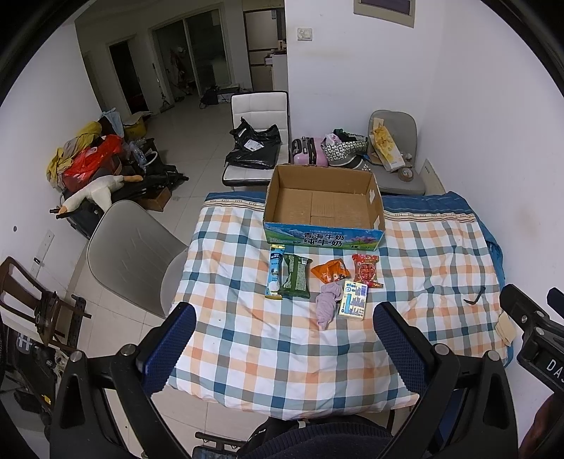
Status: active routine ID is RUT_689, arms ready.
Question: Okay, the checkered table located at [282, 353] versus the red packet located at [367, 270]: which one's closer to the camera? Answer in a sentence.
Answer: Measured from the camera, the closer of the checkered table located at [282, 353] and the red packet located at [367, 270] is the checkered table.

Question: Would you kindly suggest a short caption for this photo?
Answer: Robot arms facing a cloth-covered table

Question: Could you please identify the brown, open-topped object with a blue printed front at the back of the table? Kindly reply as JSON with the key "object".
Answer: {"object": "cardboard box"}

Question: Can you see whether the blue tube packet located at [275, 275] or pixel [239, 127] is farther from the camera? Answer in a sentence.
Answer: From the camera's viewpoint, the farther of the blue tube packet located at [275, 275] and pixel [239, 127] is pixel [239, 127].

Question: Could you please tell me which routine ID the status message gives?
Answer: RUT_689

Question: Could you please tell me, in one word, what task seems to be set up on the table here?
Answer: Packing

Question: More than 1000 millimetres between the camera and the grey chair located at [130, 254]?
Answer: No

